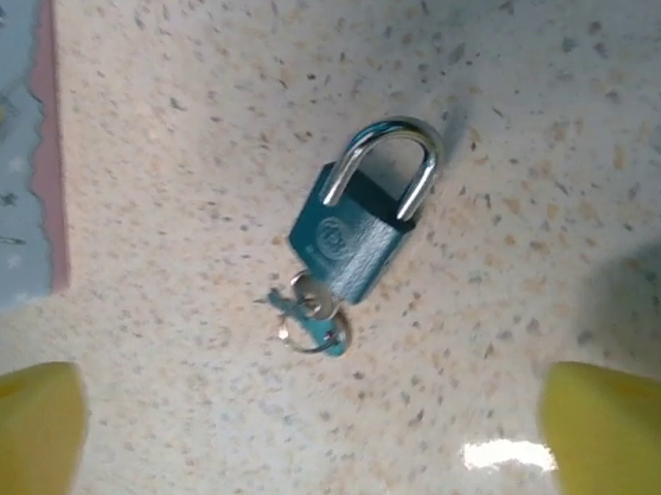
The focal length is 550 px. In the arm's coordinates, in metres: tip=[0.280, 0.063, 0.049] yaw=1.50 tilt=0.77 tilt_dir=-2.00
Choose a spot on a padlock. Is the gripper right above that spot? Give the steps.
Padlock: at (365, 221)
Going straight down, the gripper lands at: (434, 312)
Gap right in the picture ~ -0.012 m
Gap up in the picture ~ 0.021 m
Picture right, in the arm's axes = (cos(yaw), sin(yaw)) = (cos(1.50), sin(1.50)) = (0.071, 0.997)
Picture up, in the arm's axes = (-sin(yaw), cos(yaw)) = (-0.997, 0.071)
Move = gap right * picture right + gap up * picture up = -0.012 * (0.071, 0.997) + 0.021 * (-0.997, 0.071) = (-0.022, -0.010) m
New position = tip + move = (0.280, 0.063) + (-0.022, -0.010) = (0.258, 0.053) m
Distance to move = sqrt((-0.022)**2 + (-0.010)**2) = 0.024 m
Lined up (within 0.02 m)? 0.024 >= 0.02, so no
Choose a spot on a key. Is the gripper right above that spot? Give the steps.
Key: at (305, 314)
Going straight down, the gripper lands at: (434, 312)
Gap right in the picture ~ -0.038 m
Gap up in the picture ~ -0.012 m
Picture right, in the arm's axes = (cos(yaw), sin(yaw)) = (cos(1.50), sin(1.50)) = (0.071, 0.997)
Picture up, in the arm's axes = (-sin(yaw), cos(yaw)) = (-0.997, 0.071)
Move = gap right * picture right + gap up * picture up = -0.038 * (0.071, 0.997) + (-0.012) * (-0.997, 0.071) = (0.009, -0.039) m
New position = tip + move = (0.280, 0.063) + (0.009, -0.039) = (0.289, 0.024) m
Distance to move = sqrt(0.009**2 + (-0.039)**2) = 0.040 m
Lined up (within 0.02 m)? 0.040 >= 0.02, so no
